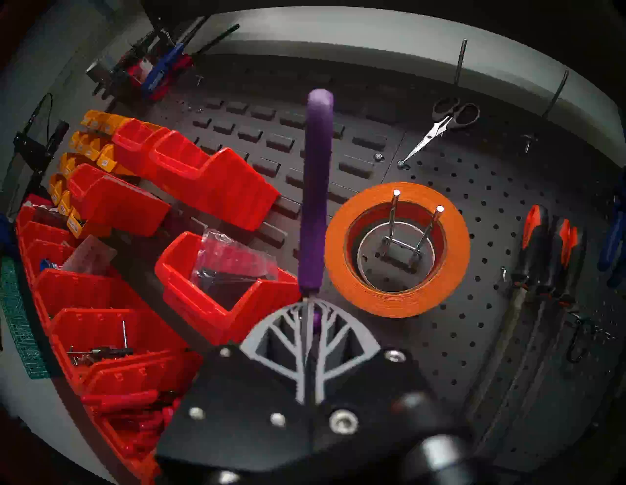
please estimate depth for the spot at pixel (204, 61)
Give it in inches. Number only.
22.2
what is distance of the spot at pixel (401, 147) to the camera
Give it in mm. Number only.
350
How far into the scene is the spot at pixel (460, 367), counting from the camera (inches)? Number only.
10.1
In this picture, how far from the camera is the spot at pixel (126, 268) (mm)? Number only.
448
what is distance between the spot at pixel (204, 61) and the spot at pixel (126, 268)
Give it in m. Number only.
0.556
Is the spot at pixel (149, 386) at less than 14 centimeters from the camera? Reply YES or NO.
NO.
